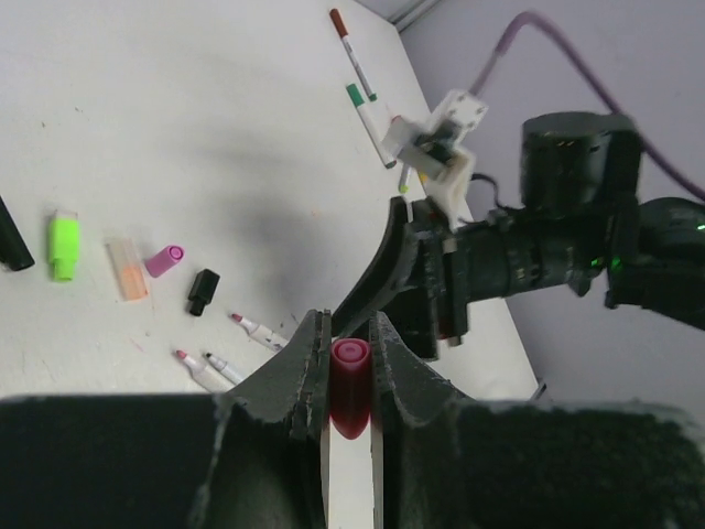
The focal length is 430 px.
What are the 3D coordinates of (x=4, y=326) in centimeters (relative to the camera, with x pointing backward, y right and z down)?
(-21.8, -17.7, 2.9)

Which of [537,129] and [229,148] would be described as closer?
[537,129]

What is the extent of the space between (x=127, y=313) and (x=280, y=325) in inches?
4.78

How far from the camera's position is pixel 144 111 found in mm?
324

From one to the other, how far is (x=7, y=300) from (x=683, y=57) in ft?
2.65

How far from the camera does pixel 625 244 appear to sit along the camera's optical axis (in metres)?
0.28

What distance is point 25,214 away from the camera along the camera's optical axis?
9.52 inches

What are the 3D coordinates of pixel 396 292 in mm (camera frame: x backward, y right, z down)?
(-286, 28, 16)

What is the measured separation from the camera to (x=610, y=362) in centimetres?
70.4

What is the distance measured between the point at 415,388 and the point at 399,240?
0.806ft

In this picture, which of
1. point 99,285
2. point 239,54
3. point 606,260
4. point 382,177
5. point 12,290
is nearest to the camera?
point 12,290

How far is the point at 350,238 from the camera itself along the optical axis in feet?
1.53

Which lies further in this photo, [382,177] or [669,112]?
[669,112]

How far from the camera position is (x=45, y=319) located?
232 millimetres

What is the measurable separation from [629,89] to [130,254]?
0.71 metres

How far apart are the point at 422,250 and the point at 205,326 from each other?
0.521ft

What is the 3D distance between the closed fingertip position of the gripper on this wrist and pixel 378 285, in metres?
0.18

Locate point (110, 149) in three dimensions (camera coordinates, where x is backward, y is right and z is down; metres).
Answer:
(-0.293, -0.166, -0.082)

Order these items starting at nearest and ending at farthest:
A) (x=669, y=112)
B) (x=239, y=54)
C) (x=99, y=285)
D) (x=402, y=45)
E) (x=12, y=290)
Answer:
1. (x=12, y=290)
2. (x=99, y=285)
3. (x=239, y=54)
4. (x=669, y=112)
5. (x=402, y=45)

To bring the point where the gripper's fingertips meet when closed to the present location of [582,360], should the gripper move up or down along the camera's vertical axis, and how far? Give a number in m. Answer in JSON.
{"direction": "down", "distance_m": 0.138}

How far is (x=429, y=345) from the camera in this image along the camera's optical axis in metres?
0.30

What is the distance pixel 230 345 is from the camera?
312 millimetres

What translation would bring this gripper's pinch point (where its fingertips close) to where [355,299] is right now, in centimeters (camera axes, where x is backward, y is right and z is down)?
(-18.6, 0.2, 0.5)

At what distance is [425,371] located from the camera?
91 millimetres

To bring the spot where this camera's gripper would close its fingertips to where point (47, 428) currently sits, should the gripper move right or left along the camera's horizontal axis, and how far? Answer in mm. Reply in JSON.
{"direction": "left", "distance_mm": 23}

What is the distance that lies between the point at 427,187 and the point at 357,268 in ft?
0.59

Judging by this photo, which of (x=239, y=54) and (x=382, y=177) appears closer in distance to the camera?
(x=239, y=54)
